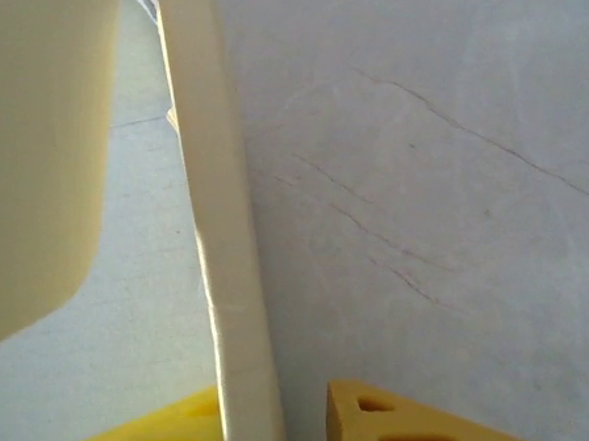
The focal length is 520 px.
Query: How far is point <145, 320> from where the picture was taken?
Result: 11.0 cm
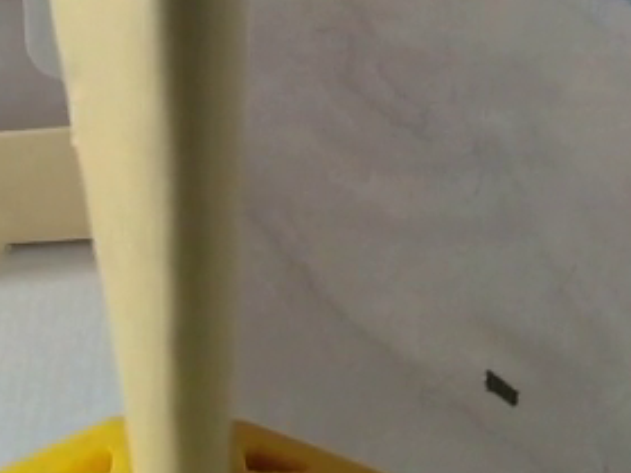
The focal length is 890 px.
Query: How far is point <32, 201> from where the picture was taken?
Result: 30.2 cm
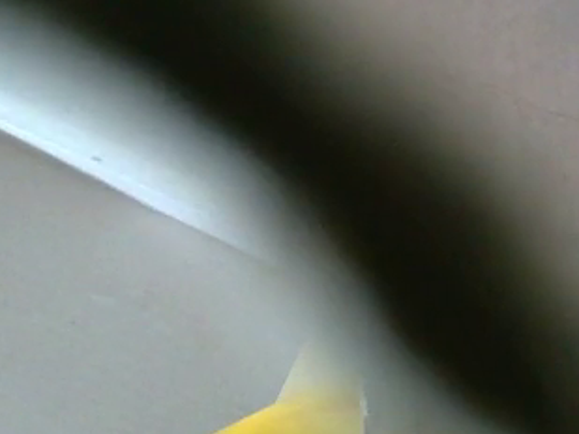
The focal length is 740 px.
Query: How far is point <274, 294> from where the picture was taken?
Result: 24.4 cm
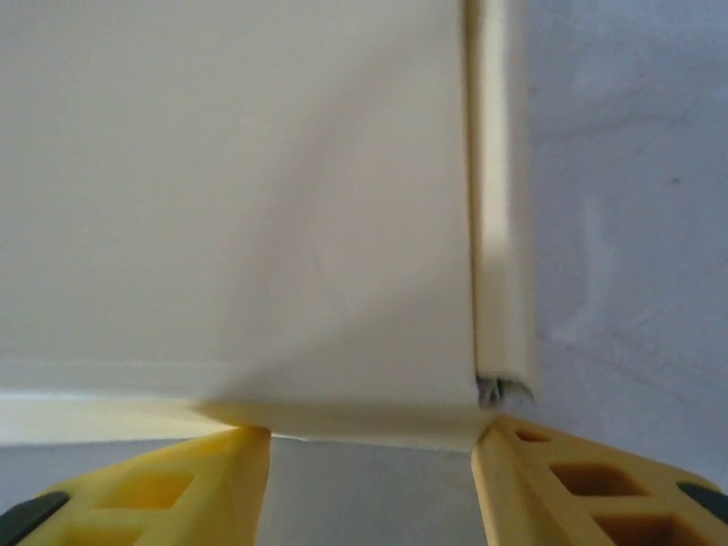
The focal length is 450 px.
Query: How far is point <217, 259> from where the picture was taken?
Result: 7.8 cm
